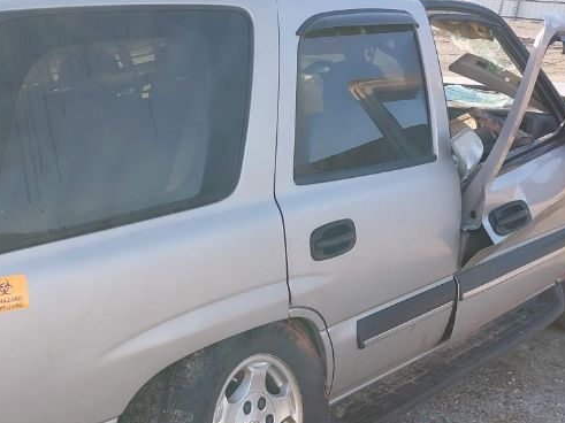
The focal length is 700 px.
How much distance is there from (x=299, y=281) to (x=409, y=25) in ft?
4.18

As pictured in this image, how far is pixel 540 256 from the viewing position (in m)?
3.74

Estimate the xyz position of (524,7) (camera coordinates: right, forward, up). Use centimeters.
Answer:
(1156, 3569, 978)

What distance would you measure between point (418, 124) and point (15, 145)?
1.79m

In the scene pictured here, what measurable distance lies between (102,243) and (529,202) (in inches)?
91.3

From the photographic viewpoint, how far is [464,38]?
12.7 feet

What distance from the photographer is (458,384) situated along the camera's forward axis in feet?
12.4

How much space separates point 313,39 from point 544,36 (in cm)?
121

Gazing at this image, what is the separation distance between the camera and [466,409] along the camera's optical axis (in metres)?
3.53

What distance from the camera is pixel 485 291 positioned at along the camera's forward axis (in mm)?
3419

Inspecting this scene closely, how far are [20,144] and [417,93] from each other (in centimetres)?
183

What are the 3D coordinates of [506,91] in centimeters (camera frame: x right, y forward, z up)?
(123, 403, 66)

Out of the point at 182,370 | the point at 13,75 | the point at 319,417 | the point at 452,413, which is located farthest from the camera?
the point at 452,413

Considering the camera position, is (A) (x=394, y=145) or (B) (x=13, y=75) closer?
(B) (x=13, y=75)

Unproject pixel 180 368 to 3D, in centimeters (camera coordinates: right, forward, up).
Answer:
(-31, 209, -48)

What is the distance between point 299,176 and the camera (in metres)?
2.43

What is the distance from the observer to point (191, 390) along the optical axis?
208 cm

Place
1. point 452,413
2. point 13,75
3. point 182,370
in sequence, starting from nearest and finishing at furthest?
point 13,75 < point 182,370 < point 452,413

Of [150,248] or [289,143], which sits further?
[289,143]

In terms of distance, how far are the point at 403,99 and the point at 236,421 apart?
1.50 metres

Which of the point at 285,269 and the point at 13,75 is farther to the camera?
the point at 285,269

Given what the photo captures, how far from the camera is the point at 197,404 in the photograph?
2.09 meters

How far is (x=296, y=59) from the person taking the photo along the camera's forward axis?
2.45 meters
